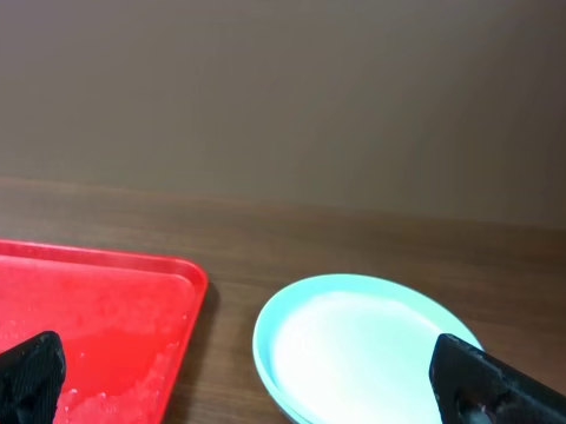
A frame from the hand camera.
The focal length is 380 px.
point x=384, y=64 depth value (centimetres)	55
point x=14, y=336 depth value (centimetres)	32
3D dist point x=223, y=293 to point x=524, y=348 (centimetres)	29
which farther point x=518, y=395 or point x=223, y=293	point x=223, y=293
